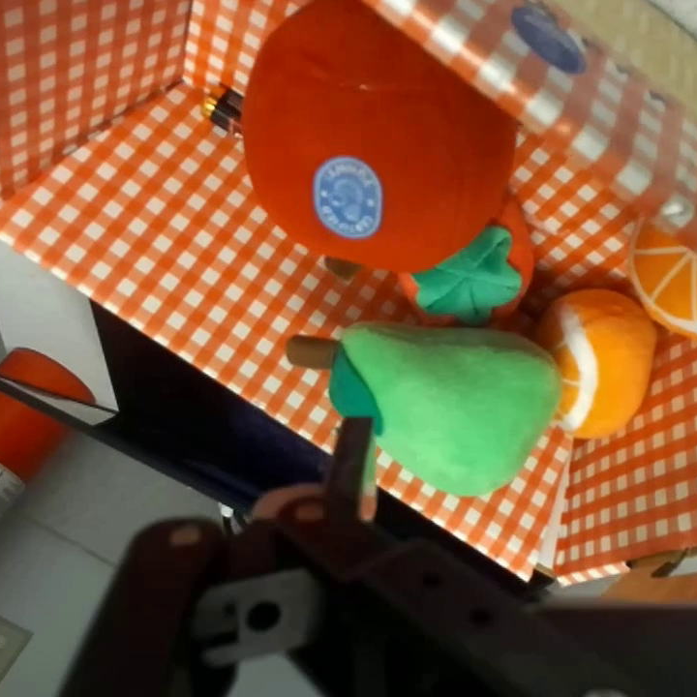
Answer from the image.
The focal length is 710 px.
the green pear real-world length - 8.5 cm
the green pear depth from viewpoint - 25.2 cm
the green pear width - 6.0 cm
